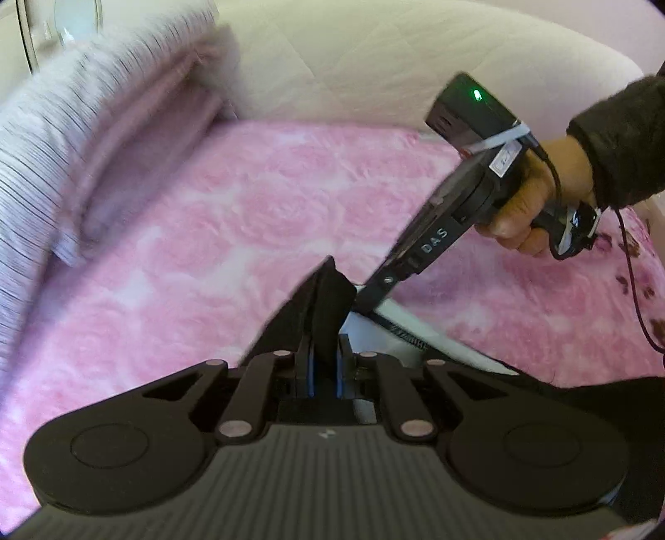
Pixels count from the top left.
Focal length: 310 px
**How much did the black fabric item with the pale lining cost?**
Can't tell from the photo

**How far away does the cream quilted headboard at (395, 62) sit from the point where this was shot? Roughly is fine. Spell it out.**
sixteen inches

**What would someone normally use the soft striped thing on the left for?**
Resting your head

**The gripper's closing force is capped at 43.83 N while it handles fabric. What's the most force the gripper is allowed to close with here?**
The closing force is capped at 43.83 N.

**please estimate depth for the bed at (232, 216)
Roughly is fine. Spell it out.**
fifteen inches

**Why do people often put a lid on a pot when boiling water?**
To heat it faster

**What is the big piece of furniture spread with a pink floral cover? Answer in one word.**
Bed

